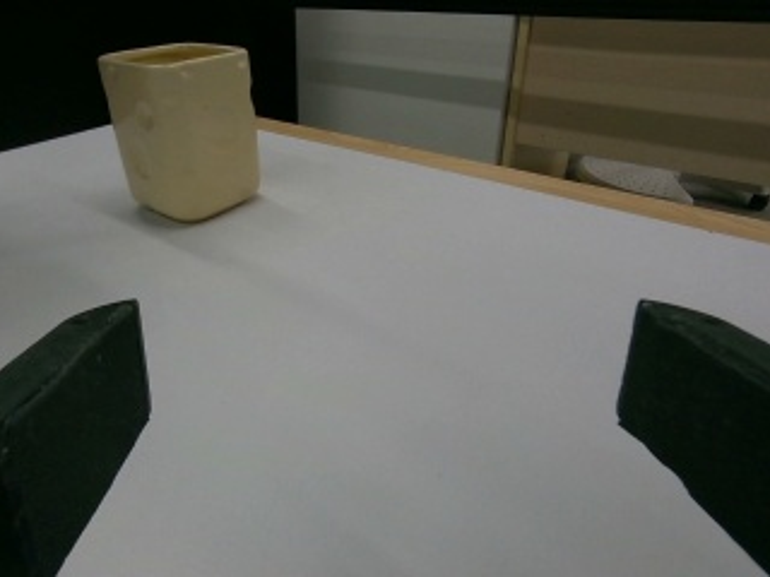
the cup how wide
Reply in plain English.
The width across the cup works out to 0.096 m.
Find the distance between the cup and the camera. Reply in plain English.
The cup is at a depth of 0.327 m.
